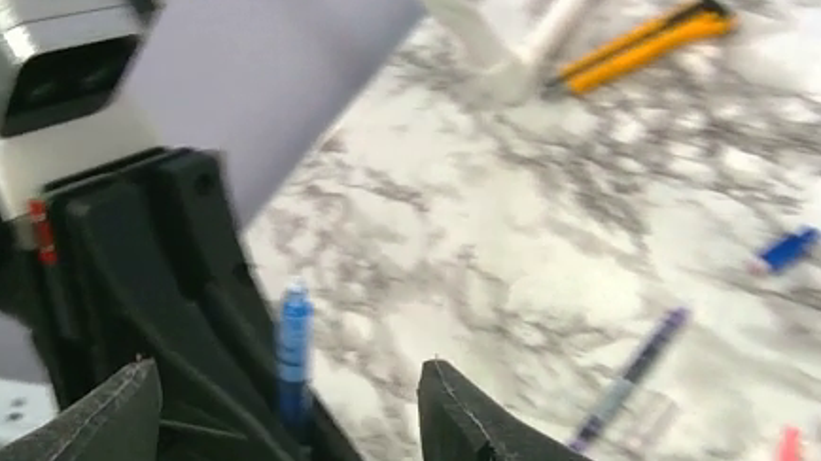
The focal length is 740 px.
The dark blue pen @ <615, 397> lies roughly 371 mm from the fingertips.
